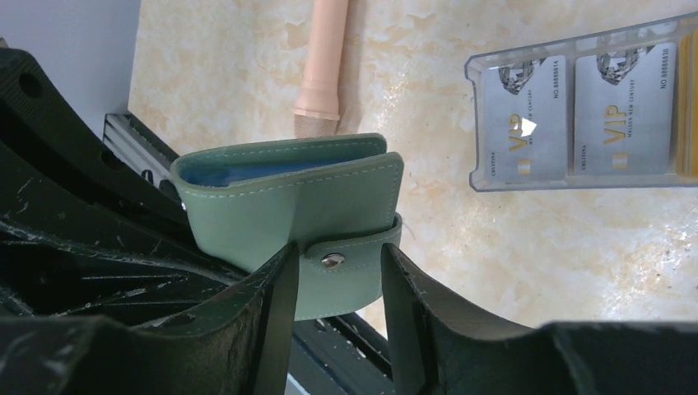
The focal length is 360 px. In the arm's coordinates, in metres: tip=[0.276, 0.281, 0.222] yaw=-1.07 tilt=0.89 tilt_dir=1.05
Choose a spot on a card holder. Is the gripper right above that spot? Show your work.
Card holder: pixel (306, 192)
Where the gripper would land: (339, 249)
Offset right in the image ≈ 0.005 m (as if seen from straight overhead; perspective puts the point's pixel left of the landing spot)
Offset up in the image ≈ 0.027 m
Image right, in the arm's axes = (cos(yaw), sin(yaw)) = (cos(-1.07), sin(-1.07)) = (0.480, -0.877)
Image up, in the arm's axes = (-sin(yaw), cos(yaw)) = (0.877, 0.480)
Move = offset right * image right + offset up * image up = 0.005 * (0.480, -0.877) + 0.027 * (0.877, 0.480) = (0.026, 0.009) m
Goal = tip + move = (0.276, 0.281) + (0.026, 0.009) = (0.302, 0.290) m
Length of the move = sqrt(0.026^2 + 0.009^2) = 0.028 m
Lined up (within 0.02 m)? 0.028 >= 0.02, so no
